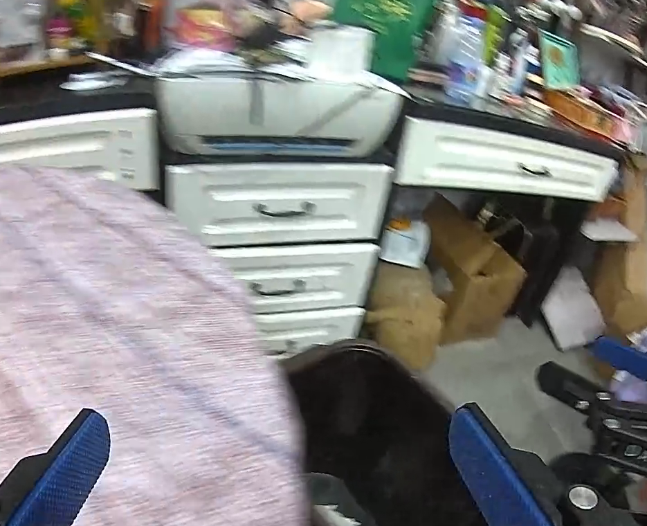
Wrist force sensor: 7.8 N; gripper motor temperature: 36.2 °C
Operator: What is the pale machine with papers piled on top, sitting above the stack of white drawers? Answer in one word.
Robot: Printer
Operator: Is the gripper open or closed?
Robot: The gripper is open, with its two blue-padded fingers spread wide apart.
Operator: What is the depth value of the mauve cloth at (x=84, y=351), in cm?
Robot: Approx. 22.6 cm
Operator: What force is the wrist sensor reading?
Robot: 7.8 N
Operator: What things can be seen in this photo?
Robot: There are white drawers with dark handles, a printer, a cluttered black countertop, cardboard boxes, a dark bin, a pinkish cloth and parts of a gripper.
